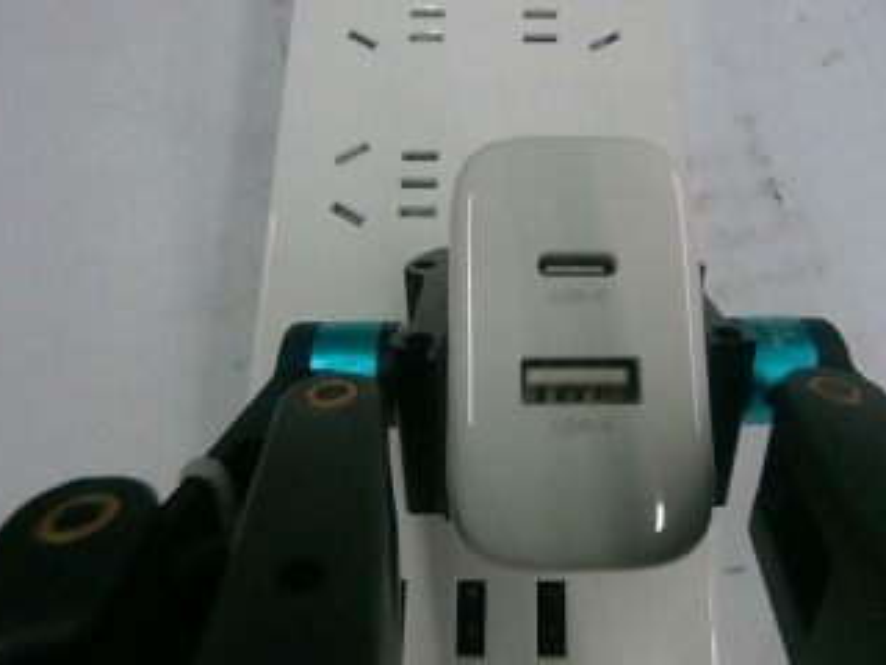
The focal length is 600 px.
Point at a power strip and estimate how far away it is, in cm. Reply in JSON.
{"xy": [422, 81], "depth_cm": 13.0}
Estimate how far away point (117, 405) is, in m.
0.14
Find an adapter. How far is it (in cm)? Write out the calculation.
Position in the image: (563, 250)
Opposite edges: (449, 354), (701, 354)
Span in pixels = 701 - 449 = 252 px
Physical span: about 3.2 cm
Depth = focal length * physical span / span in pixels = 600 * 3.2 / 252 = 7.6 cm
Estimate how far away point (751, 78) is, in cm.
16.5
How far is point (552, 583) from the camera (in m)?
0.10
